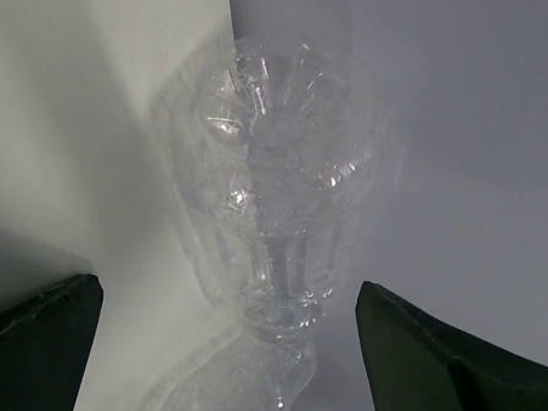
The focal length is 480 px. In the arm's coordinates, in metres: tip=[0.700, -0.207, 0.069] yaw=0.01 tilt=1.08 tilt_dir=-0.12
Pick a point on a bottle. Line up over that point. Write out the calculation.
Bottle: at (276, 152)
Going straight down, the gripper lands at: (133, 239)
Error right in the image ≈ 0.059 m
Error up in the image ≈ -0.002 m
Image right, in the arm's axes = (cos(yaw), sin(yaw)) = (cos(0.01), sin(0.01)) = (1.000, 0.010)
Image up, in the arm's axes = (-sin(yaw), cos(yaw)) = (-0.010, 1.000)
Move = error right × image right + error up × image up = 0.059 × (1.000, 0.010) + (-0.002) × (-0.010, 1.000) = (0.059, -0.001) m
New position = tip + move = (0.700, -0.207) + (0.059, -0.001) = (0.759, -0.208) m
Length of the move = √(0.059² + (-0.001)²) = 0.059 m
Lined up before moving (within 0.02 m)? 0.059 ≥ 0.02, so no
